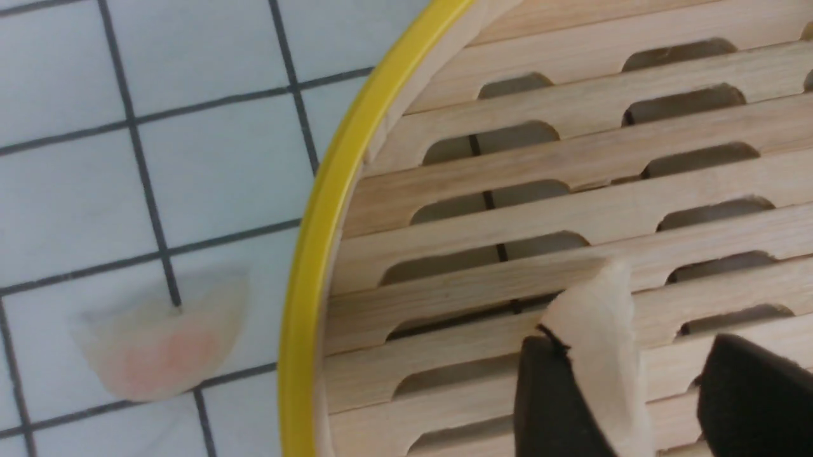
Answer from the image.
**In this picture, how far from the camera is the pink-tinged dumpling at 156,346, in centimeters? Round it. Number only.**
17

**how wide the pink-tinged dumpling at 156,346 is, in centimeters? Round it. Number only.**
3

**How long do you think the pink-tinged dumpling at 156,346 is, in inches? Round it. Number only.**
2

